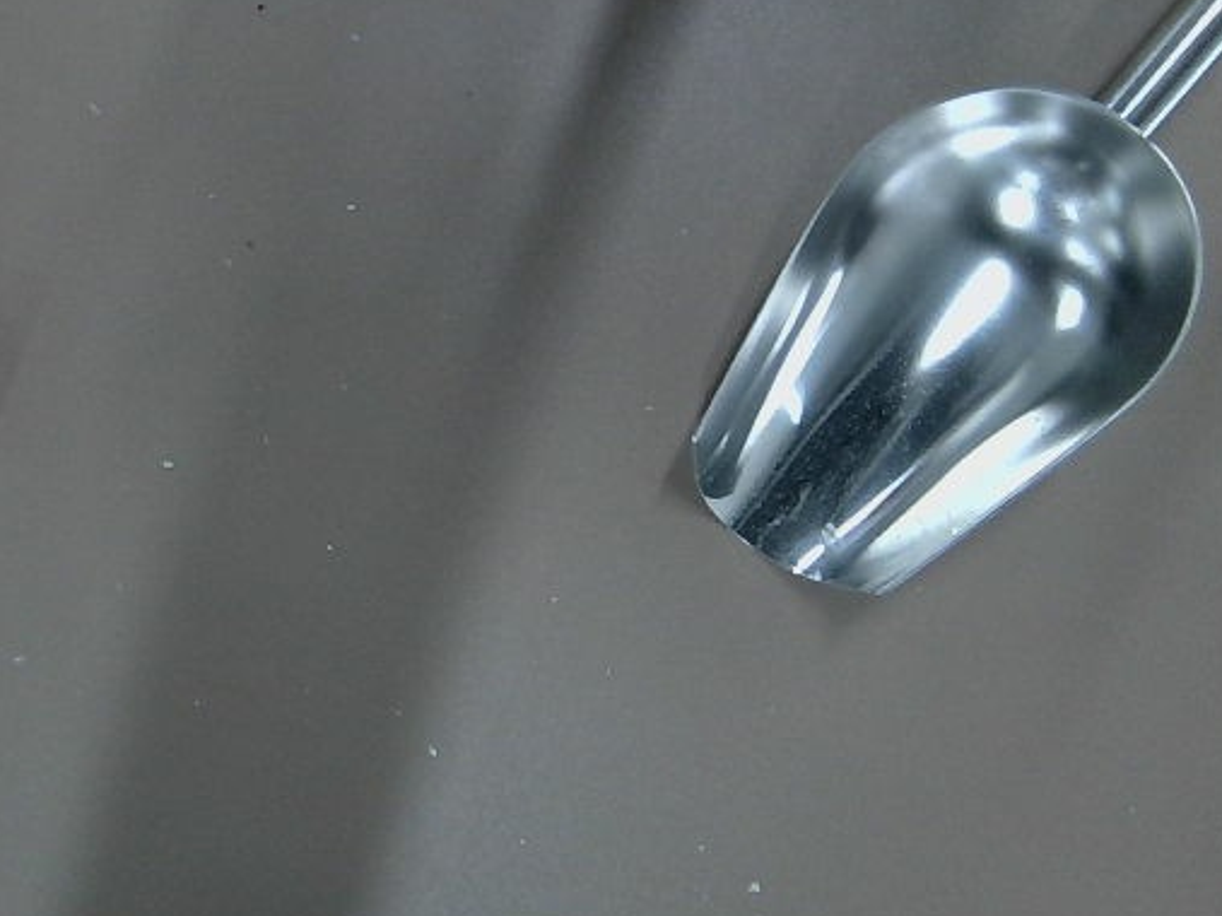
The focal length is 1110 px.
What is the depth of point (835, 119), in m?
0.336
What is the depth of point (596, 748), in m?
0.332
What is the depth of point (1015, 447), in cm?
30.4
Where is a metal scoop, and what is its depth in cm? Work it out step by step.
Location: (989, 288)
Endpoints: (909, 118), (1130, 402)
Size in pixels = √((1130 − 909)² + (402 − 118)²) = 360 px
Real size ≈ 9.6 cm
Distance from the camera = focal length × real size / size in pixels = 1110 × 9.6 / 360 = 29.6 cm
